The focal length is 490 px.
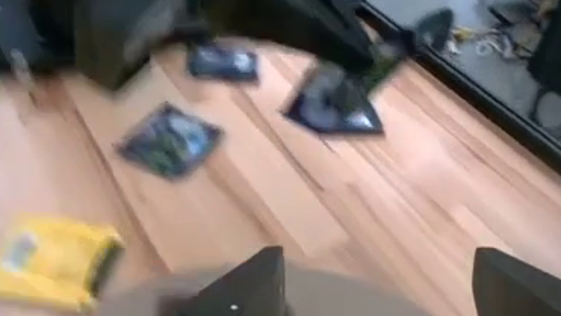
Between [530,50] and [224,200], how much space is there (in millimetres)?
2737

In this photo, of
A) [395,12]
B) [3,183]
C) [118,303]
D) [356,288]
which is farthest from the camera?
[395,12]

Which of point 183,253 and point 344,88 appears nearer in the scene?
point 344,88

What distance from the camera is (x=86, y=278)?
0.331 metres

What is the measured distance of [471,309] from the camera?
34.6 cm

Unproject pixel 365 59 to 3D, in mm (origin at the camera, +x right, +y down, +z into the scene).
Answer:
(42, -48, 240)

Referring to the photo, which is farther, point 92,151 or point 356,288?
point 92,151

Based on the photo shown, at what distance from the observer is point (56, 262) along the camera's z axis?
0.338 meters

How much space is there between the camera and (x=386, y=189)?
0.432 m

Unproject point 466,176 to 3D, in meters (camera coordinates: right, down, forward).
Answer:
(0.181, 0.018, 0.459)

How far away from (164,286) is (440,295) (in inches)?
7.84

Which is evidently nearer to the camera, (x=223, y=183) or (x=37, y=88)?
(x=223, y=183)

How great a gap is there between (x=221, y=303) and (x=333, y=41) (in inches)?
7.20

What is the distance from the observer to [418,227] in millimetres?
402

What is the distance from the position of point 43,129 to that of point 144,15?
0.972 feet

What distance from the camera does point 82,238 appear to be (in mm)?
354

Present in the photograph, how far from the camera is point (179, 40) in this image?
573 mm

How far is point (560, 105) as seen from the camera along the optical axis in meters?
2.229

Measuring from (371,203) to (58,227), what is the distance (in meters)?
0.240

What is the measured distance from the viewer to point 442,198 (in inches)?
16.98

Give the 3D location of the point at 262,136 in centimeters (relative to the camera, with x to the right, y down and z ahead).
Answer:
(-1.5, -1.9, 46.8)

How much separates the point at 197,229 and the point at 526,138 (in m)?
0.359

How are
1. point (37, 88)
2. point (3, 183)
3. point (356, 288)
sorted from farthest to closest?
1. point (37, 88)
2. point (3, 183)
3. point (356, 288)
